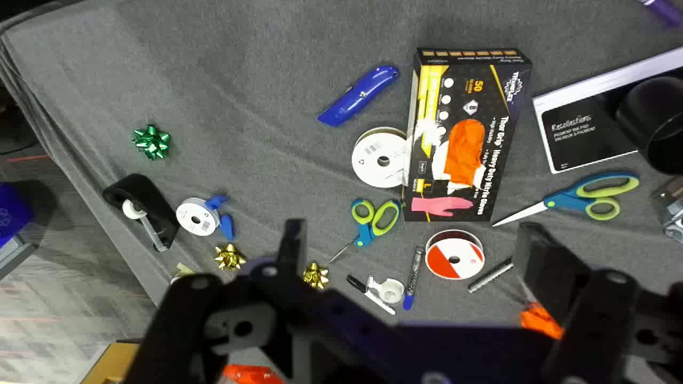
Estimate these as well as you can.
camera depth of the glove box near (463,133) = 513 millimetres.
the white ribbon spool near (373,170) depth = 632 millimetres.
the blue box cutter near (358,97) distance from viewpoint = 574 millimetres.
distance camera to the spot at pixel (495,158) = 536 millimetres.
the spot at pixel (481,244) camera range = 689 millimetres.
